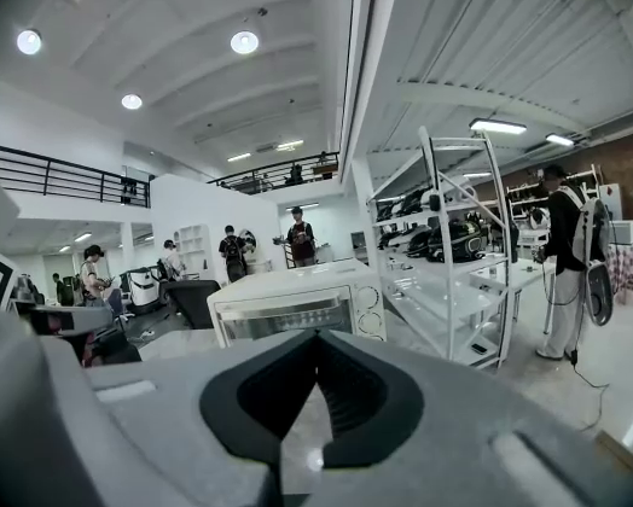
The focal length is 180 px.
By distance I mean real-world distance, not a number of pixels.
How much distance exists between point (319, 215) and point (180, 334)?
215.13 inches

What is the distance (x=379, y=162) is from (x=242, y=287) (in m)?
4.190

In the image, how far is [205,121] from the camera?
197.64 inches

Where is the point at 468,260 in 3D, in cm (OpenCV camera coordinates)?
(115.0, 6.6, 115.7)

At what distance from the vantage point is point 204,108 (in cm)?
437.5

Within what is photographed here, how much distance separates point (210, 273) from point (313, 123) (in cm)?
647.7

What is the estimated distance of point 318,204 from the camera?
19.031ft

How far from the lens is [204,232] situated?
4.069 meters

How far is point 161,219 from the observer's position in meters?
4.178

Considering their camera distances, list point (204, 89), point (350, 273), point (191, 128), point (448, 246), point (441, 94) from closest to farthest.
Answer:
point (350, 273) → point (448, 246) → point (441, 94) → point (204, 89) → point (191, 128)

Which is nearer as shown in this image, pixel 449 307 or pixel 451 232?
pixel 449 307

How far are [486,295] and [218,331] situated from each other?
6.178ft

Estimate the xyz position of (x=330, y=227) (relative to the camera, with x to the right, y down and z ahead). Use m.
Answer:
(0.454, -0.853, 5.953)

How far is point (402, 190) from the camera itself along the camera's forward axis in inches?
92.20

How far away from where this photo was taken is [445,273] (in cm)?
108.5

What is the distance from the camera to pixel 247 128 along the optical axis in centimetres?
591.5

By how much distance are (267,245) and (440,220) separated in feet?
11.853

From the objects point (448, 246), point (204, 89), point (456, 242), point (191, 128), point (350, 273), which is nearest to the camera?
point (350, 273)

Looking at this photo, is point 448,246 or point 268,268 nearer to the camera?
point 448,246

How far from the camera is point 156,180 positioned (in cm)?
420.1

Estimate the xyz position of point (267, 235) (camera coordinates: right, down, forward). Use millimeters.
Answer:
(-1115, -393, 4085)

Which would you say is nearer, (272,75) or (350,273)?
(350,273)

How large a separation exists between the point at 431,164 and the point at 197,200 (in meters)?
4.915
